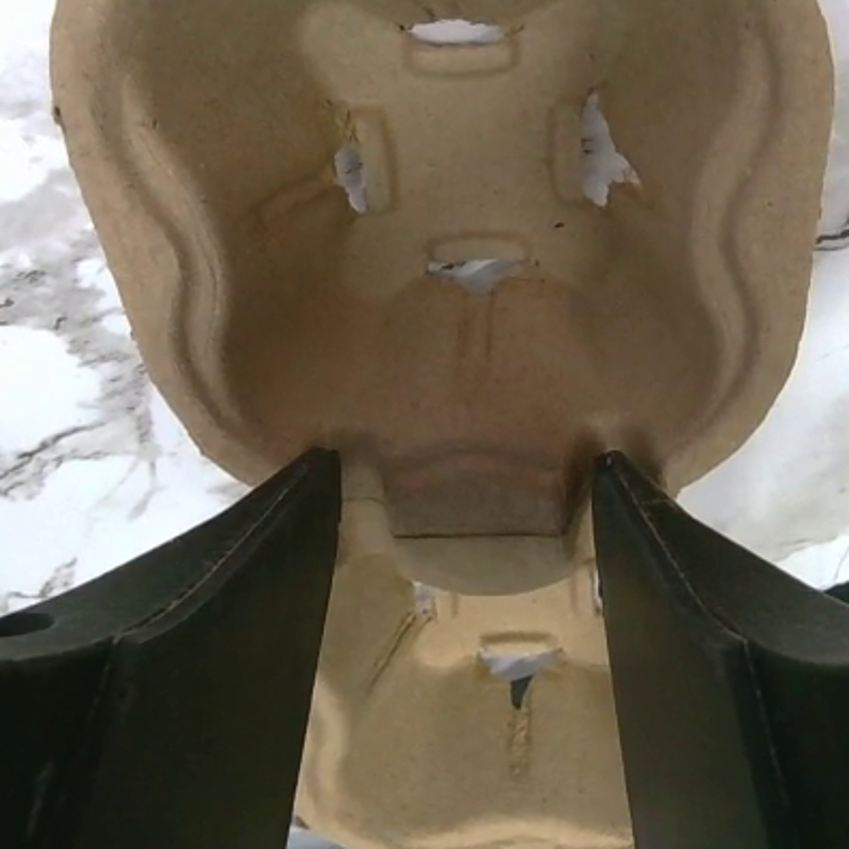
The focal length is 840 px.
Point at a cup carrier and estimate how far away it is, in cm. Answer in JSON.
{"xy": [455, 164], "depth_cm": 15.3}
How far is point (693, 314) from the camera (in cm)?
13.0
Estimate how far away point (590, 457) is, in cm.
14.3
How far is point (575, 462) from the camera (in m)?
0.143
